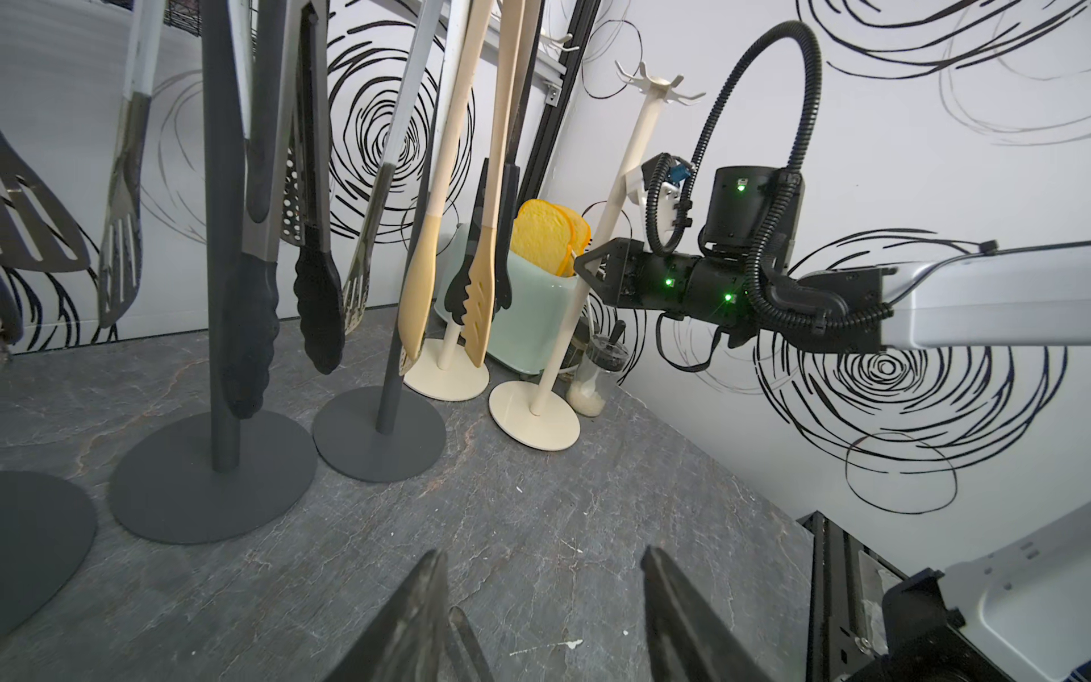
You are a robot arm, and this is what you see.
Copying the photo's arrangement of the dark pole at 225,162 and the small jar at 592,387 onto a shelf, which side would the dark pole at 225,162 occupy, right or left? Answer in JSON. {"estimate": "left"}
In a mirrored, selfie-style preview of this shot, which way from the dark pole at 225,162 is the small jar at 592,387: right or left? Answer in JSON. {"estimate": "left"}
